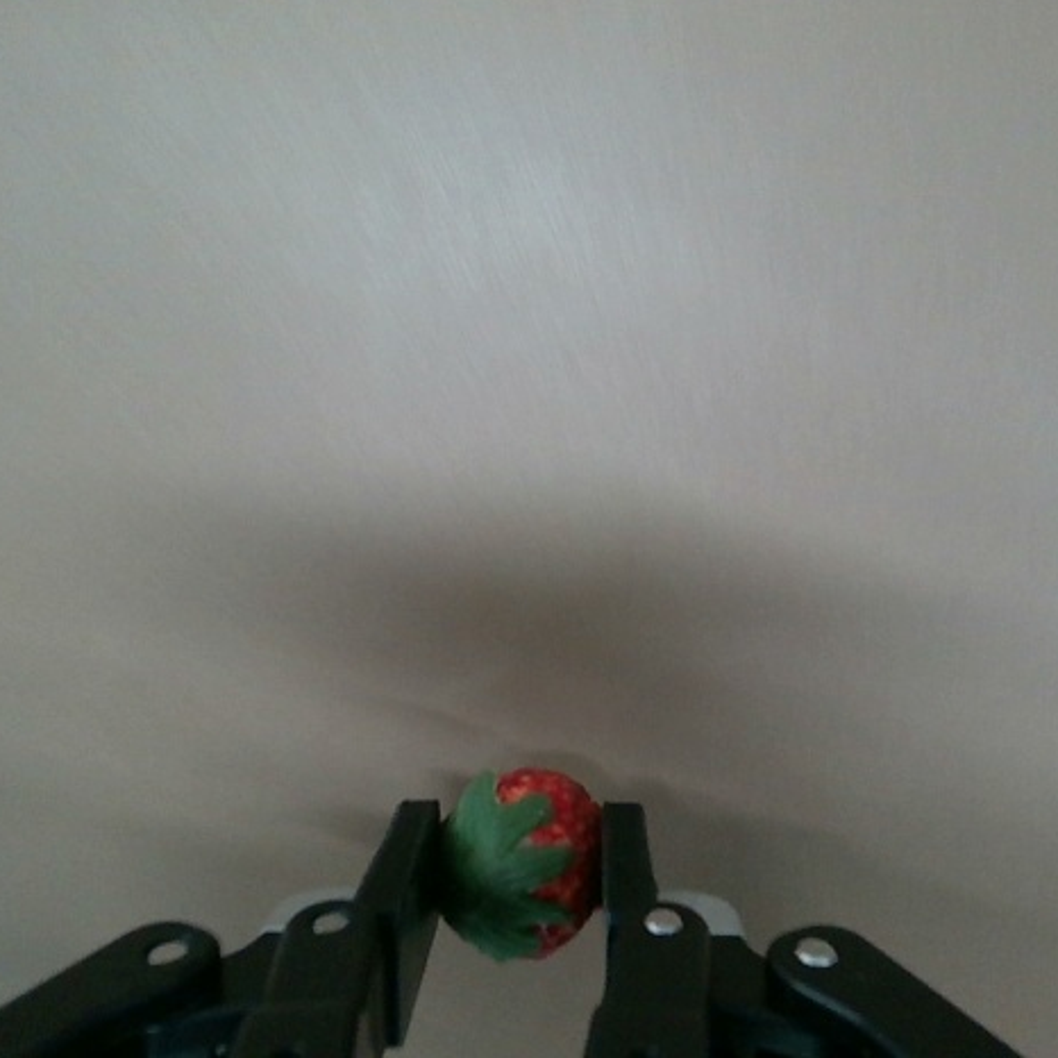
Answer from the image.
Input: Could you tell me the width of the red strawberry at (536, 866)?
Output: The red strawberry at (536, 866) measures 2.6 centimeters across.
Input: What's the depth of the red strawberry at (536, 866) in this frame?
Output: From the lens, the red strawberry at (536, 866) is about 13.8 centimeters away.
